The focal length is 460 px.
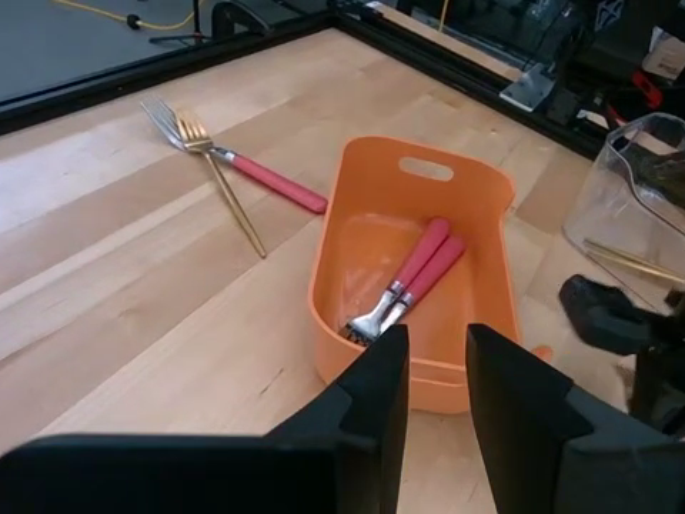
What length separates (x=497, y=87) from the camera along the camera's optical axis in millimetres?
652

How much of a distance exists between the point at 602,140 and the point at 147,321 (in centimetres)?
59.6

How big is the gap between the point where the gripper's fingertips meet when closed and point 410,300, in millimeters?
242

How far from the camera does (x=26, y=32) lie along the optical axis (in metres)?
2.271

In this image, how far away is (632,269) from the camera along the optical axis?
1.432 feet

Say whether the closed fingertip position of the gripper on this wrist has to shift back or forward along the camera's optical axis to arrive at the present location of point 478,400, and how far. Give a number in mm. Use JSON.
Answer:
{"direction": "back", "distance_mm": 19}

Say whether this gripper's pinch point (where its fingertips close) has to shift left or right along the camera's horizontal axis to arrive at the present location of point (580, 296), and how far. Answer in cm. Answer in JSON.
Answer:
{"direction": "right", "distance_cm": 11.3}

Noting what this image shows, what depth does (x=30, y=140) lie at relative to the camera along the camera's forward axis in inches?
16.33

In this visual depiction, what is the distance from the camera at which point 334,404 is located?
0.066 metres

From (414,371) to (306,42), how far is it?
548 mm

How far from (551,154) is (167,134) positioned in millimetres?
452

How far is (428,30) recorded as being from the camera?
2.473ft

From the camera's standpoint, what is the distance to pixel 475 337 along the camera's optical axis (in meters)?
0.095

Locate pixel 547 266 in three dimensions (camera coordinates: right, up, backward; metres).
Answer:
(0.197, -0.009, -0.426)

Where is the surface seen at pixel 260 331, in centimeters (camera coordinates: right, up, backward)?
(-5.5, -5.1, -32.4)

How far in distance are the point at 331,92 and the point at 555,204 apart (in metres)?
0.301

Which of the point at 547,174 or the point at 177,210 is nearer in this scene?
the point at 177,210

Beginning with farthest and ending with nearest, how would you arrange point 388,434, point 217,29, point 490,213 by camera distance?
point 217,29 → point 490,213 → point 388,434

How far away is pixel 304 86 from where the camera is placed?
57.0 cm

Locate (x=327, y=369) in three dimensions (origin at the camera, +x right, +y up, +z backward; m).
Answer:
(-0.008, -0.067, -0.279)

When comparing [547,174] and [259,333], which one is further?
[547,174]

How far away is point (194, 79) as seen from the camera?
534 mm

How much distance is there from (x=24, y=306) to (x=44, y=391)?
6.5 cm

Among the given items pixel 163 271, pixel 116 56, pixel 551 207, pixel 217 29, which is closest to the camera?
pixel 163 271

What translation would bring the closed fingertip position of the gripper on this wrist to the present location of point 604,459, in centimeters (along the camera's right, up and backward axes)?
(0.6, -0.2, 6.1)

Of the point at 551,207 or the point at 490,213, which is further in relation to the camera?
the point at 551,207

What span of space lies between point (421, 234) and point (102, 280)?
252 mm
